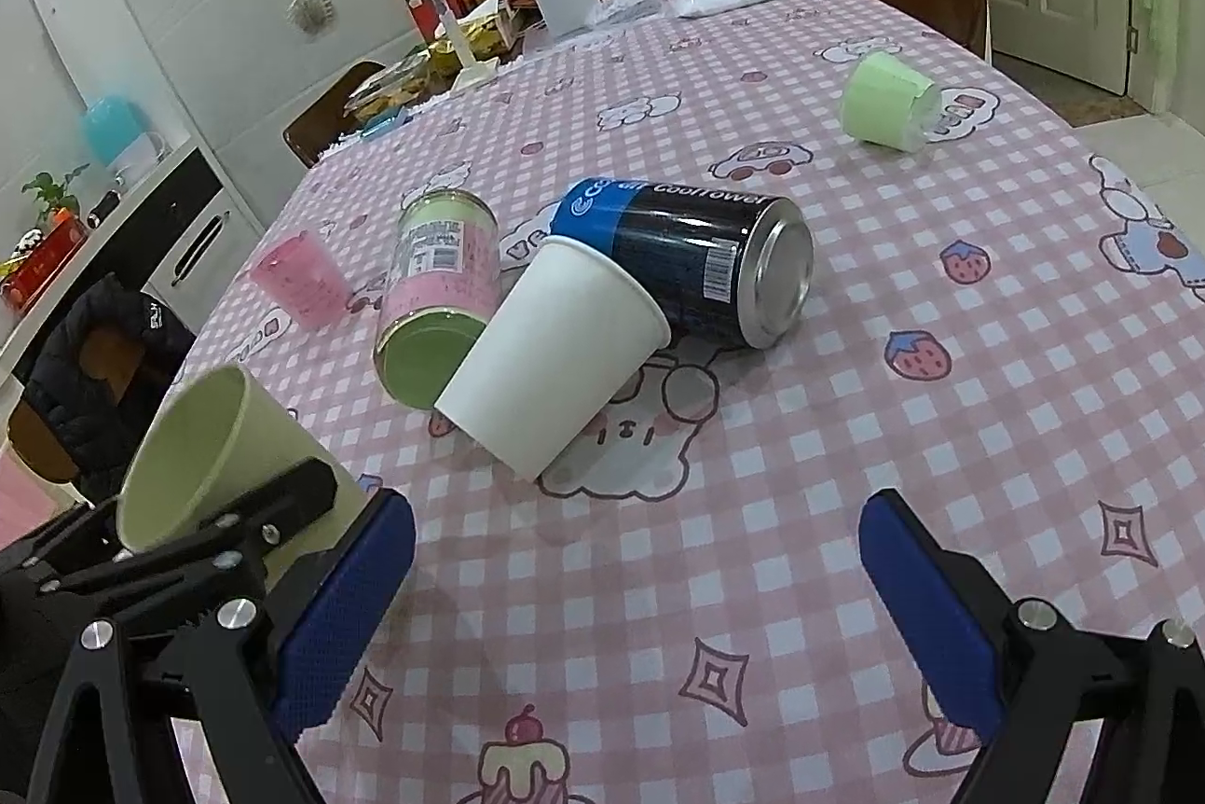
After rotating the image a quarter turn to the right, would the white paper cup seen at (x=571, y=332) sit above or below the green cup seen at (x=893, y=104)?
above
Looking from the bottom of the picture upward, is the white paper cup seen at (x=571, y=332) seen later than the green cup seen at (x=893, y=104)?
no
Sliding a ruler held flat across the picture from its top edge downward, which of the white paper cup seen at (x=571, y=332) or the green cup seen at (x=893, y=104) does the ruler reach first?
the green cup
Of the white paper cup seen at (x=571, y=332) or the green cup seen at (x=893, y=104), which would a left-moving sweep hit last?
the white paper cup
